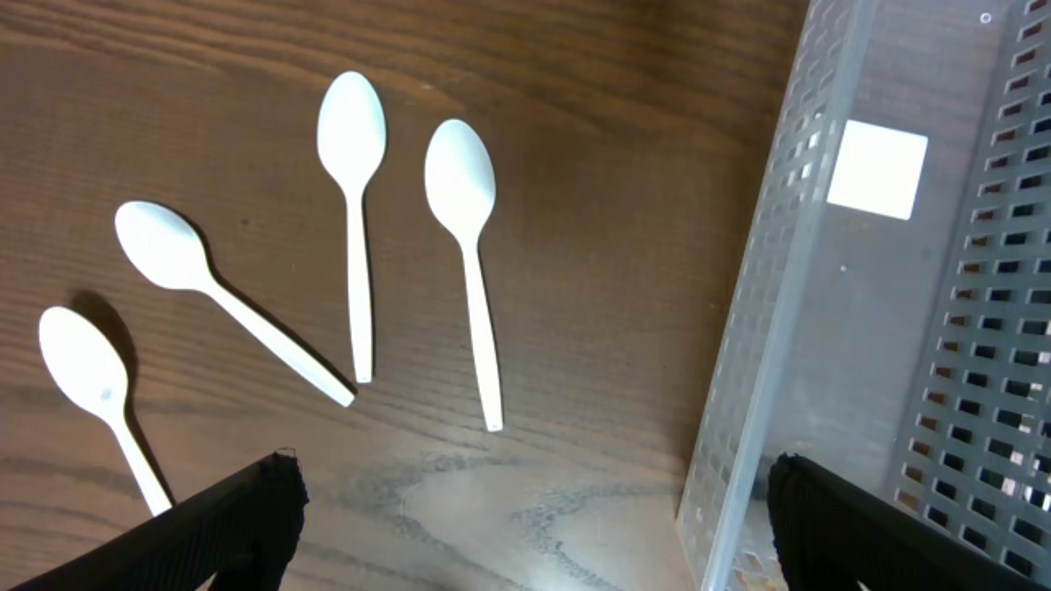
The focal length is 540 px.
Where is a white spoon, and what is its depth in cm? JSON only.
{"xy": [352, 132], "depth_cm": 28.5}
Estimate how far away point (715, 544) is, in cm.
20.7
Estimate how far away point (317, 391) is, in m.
0.29
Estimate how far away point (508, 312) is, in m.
0.29
